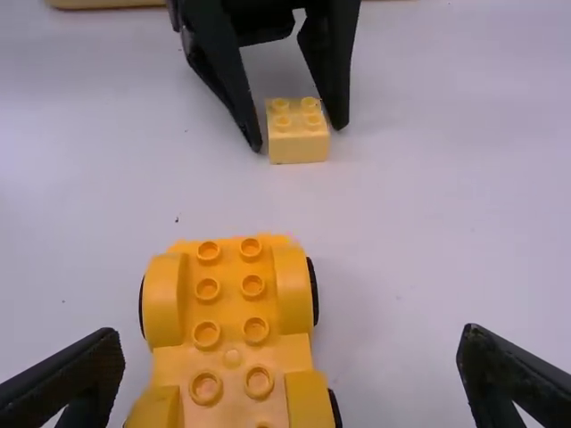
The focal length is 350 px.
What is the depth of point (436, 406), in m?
0.122
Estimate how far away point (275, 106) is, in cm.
19.6
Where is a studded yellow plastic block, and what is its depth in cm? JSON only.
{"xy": [227, 303], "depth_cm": 12.3}
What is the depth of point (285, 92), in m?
0.240
